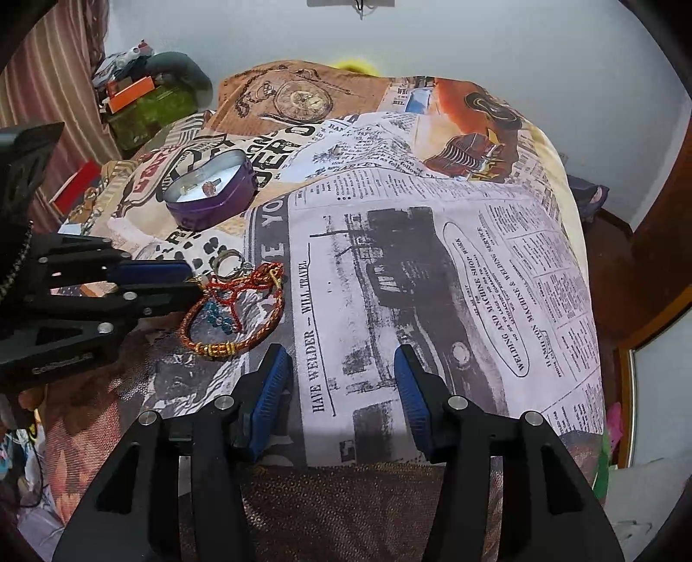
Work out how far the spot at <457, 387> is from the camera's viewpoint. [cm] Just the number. 12.1
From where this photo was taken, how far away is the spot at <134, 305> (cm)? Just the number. 10.6
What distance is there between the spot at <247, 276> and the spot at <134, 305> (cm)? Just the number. 7.3
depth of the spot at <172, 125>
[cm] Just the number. 85.0
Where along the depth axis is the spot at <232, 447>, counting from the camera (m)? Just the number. 0.061
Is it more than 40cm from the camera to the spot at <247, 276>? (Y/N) N
